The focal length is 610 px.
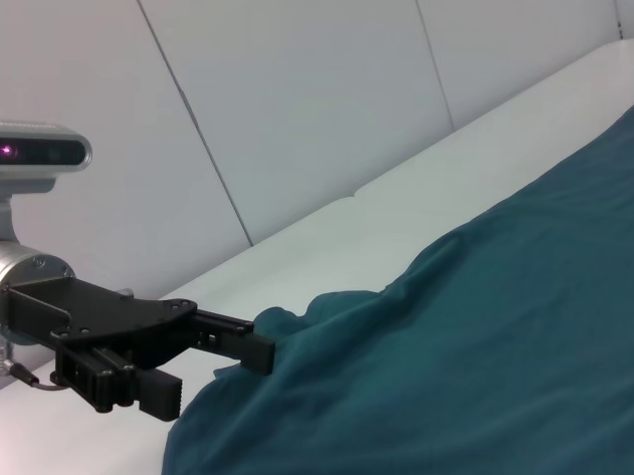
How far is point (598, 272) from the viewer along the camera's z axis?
47.3cm

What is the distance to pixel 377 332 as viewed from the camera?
1.641 feet

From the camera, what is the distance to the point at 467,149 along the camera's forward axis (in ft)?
2.830

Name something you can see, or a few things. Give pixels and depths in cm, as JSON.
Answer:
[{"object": "shirt", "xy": [478, 347], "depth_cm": 44.0}]

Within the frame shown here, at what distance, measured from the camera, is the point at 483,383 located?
1.334 feet

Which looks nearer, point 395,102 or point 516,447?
point 516,447

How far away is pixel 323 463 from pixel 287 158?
545mm

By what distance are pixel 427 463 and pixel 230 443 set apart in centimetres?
15.6

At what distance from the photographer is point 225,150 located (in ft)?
2.720

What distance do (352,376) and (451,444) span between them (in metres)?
0.111

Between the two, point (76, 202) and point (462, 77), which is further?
point (462, 77)

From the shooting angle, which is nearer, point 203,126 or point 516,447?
point 516,447

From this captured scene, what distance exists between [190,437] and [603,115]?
631 mm

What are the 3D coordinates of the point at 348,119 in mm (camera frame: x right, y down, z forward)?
(46, -175, 898)

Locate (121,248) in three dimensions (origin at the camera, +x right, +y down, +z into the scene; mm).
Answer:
(-254, 14, 796)

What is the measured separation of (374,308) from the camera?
520 millimetres

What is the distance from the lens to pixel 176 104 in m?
0.787

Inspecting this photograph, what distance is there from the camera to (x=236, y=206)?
2.806 ft
